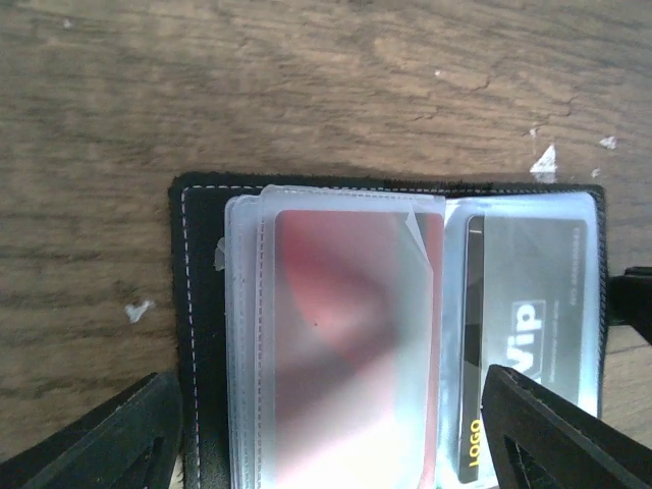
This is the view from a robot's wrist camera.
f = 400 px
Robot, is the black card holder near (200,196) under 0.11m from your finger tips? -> Yes
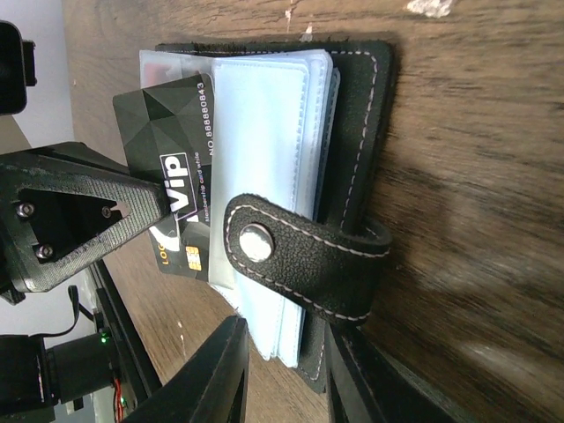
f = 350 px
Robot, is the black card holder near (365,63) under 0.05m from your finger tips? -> No
